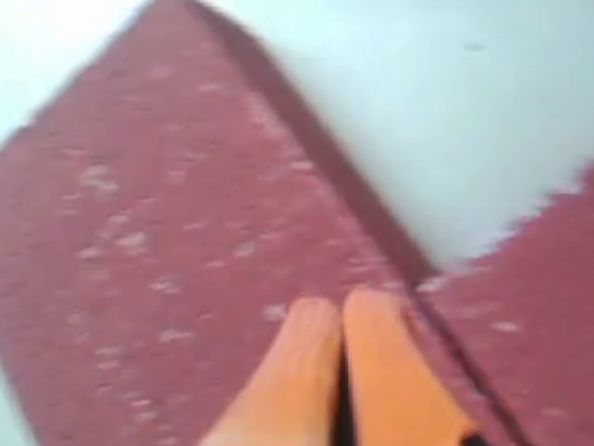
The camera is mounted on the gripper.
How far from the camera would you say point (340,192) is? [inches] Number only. 8.5
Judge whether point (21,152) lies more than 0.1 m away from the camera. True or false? True
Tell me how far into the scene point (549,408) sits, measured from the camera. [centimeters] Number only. 18.4
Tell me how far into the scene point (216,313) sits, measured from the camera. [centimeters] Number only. 21.9
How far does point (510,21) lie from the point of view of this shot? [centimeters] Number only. 24.6
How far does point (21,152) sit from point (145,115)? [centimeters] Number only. 4.5
